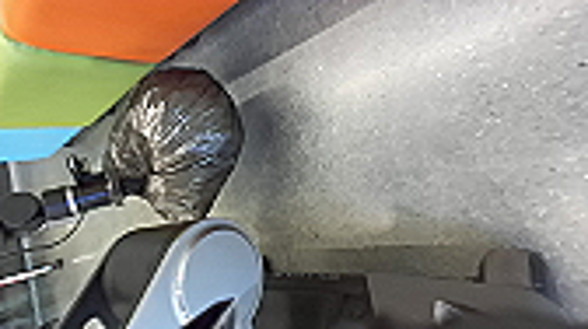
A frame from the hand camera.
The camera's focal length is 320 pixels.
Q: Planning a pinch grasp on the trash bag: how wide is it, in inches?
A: approx. 9.1 inches
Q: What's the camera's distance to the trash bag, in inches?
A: approx. 22.9 inches
